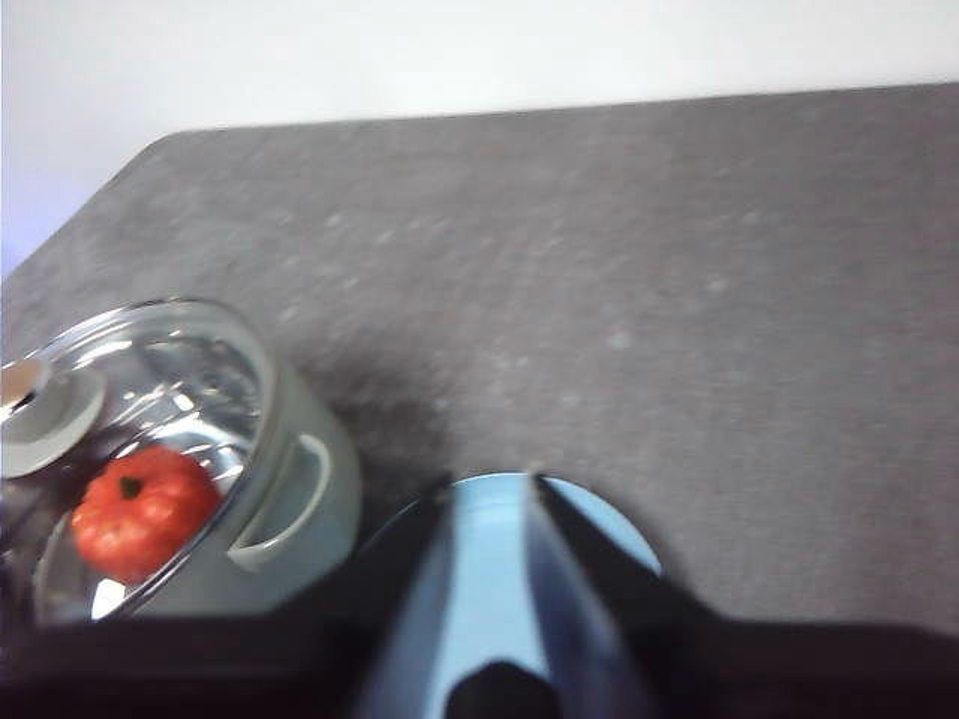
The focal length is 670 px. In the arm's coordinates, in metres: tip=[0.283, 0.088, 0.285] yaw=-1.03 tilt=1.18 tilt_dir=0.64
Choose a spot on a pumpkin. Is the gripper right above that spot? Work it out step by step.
Pumpkin: at (143, 511)
Where the gripper would land: below the image
Offset right in the image ≈ -0.237 m
Offset up in the image ≈ 0.134 m
Image right, in the arm's axes = (cos(yaw), sin(yaw)) = (cos(-1.03), sin(-1.03)) = (0.515, -0.857)
Image up, in the arm's axes = (-sin(yaw), cos(yaw)) = (0.857, 0.515)
Move = offset right × image right + offset up × image up = -0.237 × (0.515, -0.857) + 0.134 × (0.857, 0.515) = (-0.007, 0.272) m
Target = tip + move = (0.283, 0.088) + (-0.007, 0.272) = (0.276, 0.360) m
Length of the move = √((-0.007)² + 0.272²) = 0.272 m
Lined up (within 0.02 m)? 0.272 ≥ 0.02, so no
